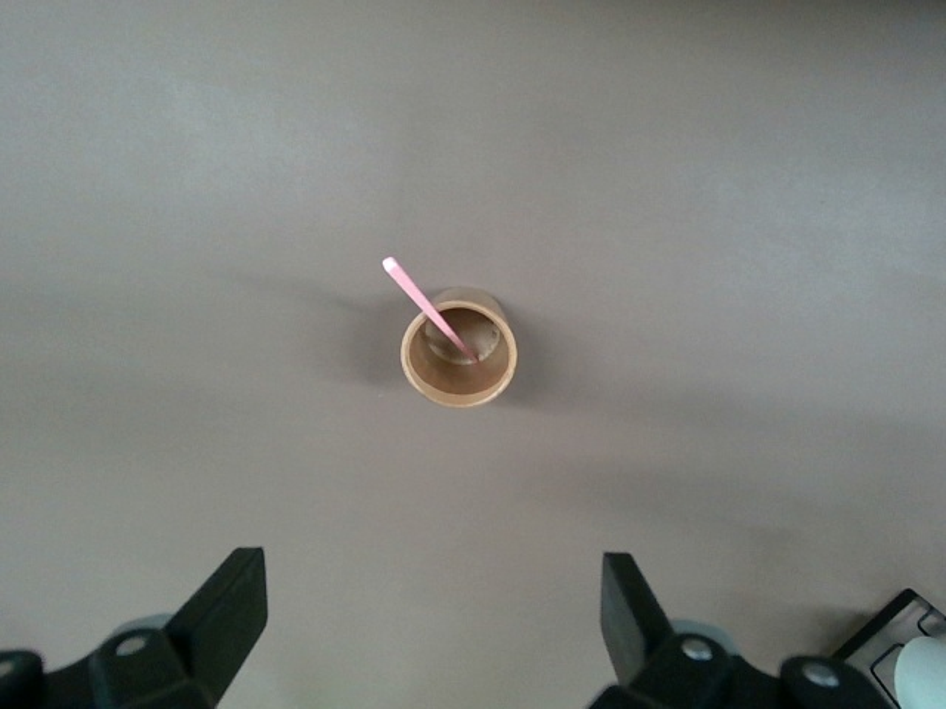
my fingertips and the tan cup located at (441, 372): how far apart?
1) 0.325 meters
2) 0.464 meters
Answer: 1)
